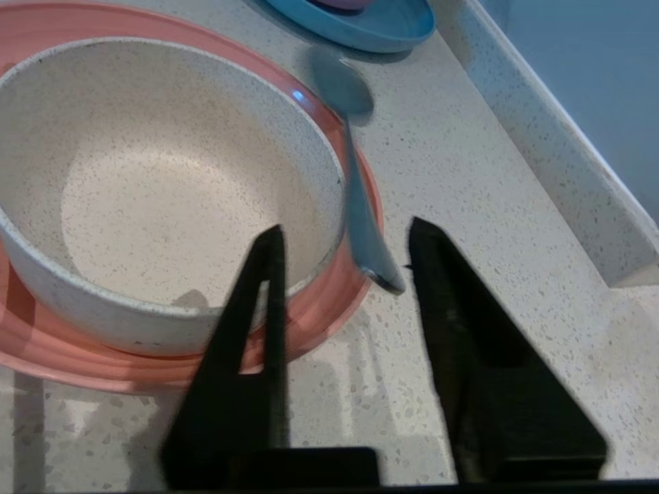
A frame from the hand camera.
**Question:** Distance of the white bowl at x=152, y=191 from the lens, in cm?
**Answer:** about 19.1 cm

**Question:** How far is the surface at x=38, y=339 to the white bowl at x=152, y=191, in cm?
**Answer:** about 7.7 cm

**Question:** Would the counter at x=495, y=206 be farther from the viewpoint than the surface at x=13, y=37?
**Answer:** yes

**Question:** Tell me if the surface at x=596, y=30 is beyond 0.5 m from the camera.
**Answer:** no

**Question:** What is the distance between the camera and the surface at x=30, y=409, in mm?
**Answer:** about 135 mm

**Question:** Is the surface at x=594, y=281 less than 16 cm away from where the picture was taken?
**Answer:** no

